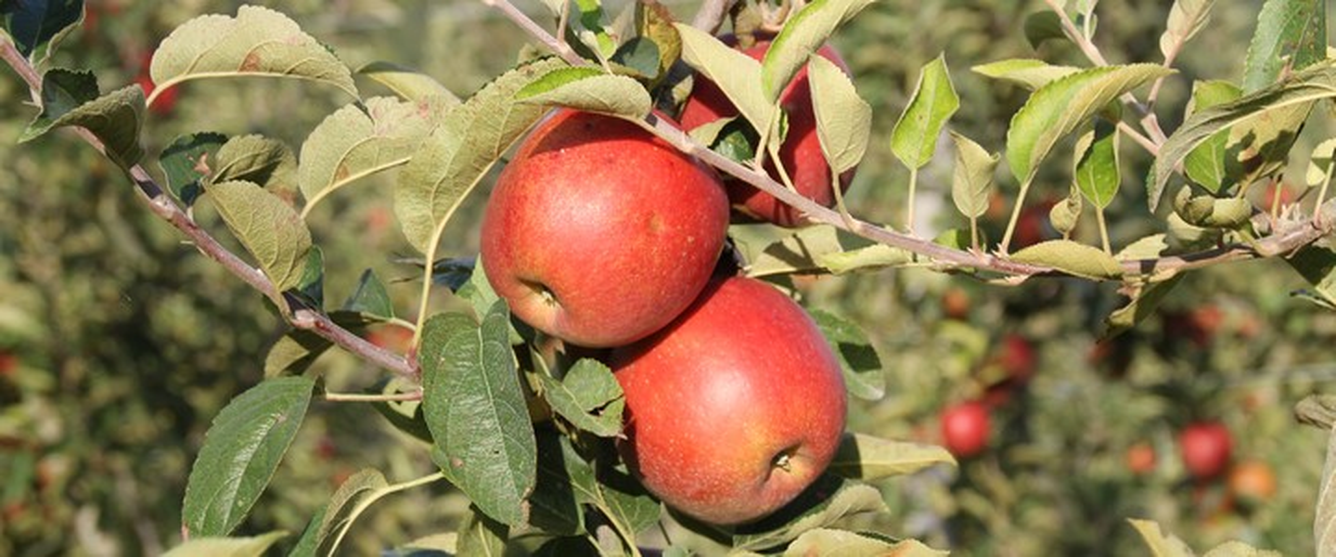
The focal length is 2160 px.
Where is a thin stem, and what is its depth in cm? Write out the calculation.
Position in the image: (372, 398)
Opposite edges: (325, 398), (420, 396)
Span in pixels = sqrt((420 - 325)^2 + (398 - 396)^2) = 95 px
True span ≈ 3.0 cm
Depth = focal length * true span / span in pixels = 2160 * 3.0 / 95 = 68.2 cm
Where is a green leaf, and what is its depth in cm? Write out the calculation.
Position in the image: (479, 411)
Opposite edges: (455, 314), (505, 522)
Span in pixels = sqrt((505 - 455)^2 + (522 - 314)^2) = 214 px
True span ≈ 6.3 cm
Depth = focal length * true span / span in pixels = 2160 * 6.3 / 214 = 63.6 cm
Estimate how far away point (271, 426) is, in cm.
65.5
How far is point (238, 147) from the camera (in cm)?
67.8
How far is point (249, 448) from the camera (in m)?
0.649
